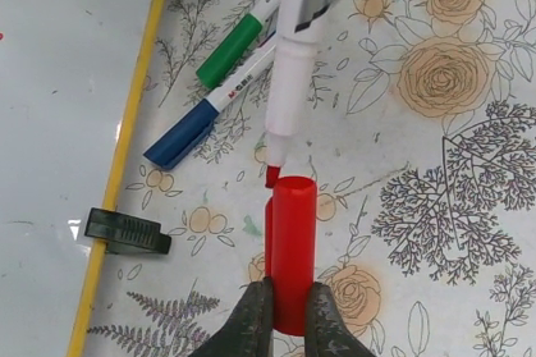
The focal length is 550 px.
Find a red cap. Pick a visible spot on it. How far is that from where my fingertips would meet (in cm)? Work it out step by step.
Where the fingertips would meet: pixel (289, 298), depth ≈ 14.9 cm
Red cap: pixel (291, 251), depth ≈ 13.5 cm
Forward = object depth - fingertip depth = 13.5 - 14.9 = -1.4 cm
Right of the fingertips ≈ 0.1 cm
Down from the fingertips ≈ -1.3 cm
Total distance = sqrt(forward^2 + right^2 + down^2) = sqrt((-1.4)^2 + 0.1^2 + (-1.3)^2) = 1.9 cm
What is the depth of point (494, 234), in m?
0.217
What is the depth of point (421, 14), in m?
0.254
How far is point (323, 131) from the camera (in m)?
0.254
